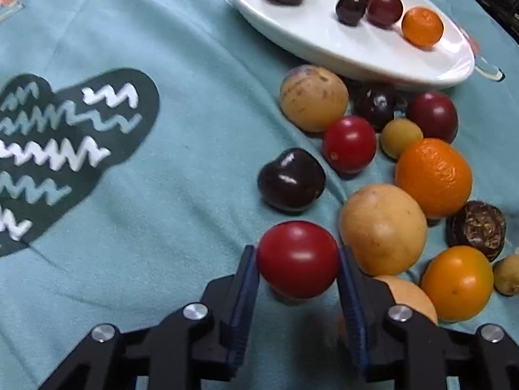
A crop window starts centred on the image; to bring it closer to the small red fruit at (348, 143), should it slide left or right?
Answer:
Right.
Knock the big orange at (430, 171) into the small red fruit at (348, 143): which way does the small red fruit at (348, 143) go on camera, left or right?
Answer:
Left.
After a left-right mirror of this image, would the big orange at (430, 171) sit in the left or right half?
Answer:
Left.
